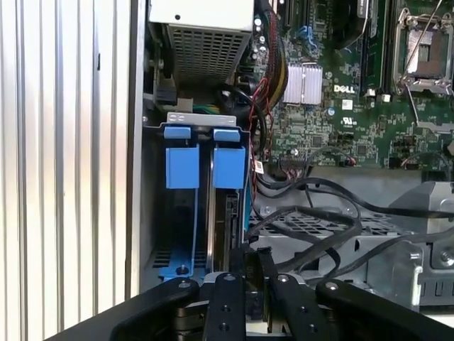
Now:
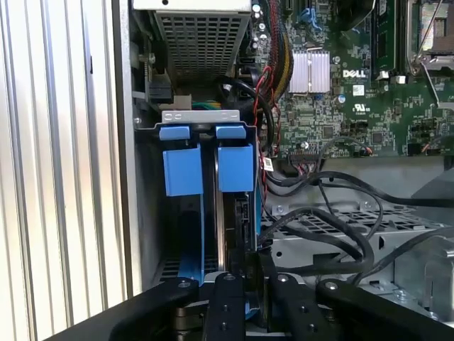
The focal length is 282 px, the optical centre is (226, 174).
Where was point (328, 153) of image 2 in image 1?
[316, 160]
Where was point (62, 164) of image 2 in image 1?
[64, 154]
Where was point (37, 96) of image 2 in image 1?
[45, 88]
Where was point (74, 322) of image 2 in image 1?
[65, 305]
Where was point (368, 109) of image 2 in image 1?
[355, 123]
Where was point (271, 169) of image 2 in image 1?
[261, 172]
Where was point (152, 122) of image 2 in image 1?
[157, 121]
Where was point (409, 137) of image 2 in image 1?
[391, 151]
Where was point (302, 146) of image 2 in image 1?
[292, 153]
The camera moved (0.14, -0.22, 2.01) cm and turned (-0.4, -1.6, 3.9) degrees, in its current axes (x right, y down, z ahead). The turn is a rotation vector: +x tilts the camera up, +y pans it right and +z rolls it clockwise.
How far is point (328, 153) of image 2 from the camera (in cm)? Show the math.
Match in image 1: (316, 160)
Lens distortion: small
Without the rotation = (316, 160) rotated by (0.4, 1.6, -3.9) degrees = (324, 151)
Shift in x = 324 − 328 = -4 px, too small to triangulate
Estimated depth ≈ 31.0 cm
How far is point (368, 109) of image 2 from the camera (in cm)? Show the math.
Match in image 1: (355, 123)
Lens distortion: small
Without the rotation = (355, 123) rotated by (0.4, 1.6, -3.9) degrees = (361, 111)
Shift in x = 361 − 368 = -7 px, too small to triangulate
Estimated depth ≈ 31.2 cm
